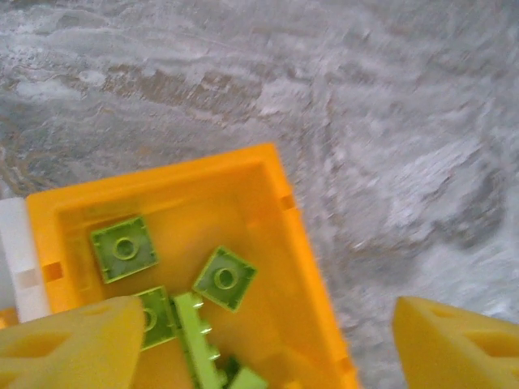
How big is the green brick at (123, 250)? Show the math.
True size ~ 3.1 cm
Edge pixels: (115, 224), (131, 274)
Apparent size = sqrt((131 - 115)**2 + (274 - 224)**2) = 52 px
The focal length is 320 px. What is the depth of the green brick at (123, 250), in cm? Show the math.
Depth = focal length * true size / apparent size = 320 * 3.1 / 52 = 19.1 cm
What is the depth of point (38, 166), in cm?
20.7
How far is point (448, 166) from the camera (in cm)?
31.6
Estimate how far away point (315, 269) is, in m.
0.167
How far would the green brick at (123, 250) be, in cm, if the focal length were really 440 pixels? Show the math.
Depth = focal length * true size / apparent size = 440 * 3.1 / 52 = 26.2 cm
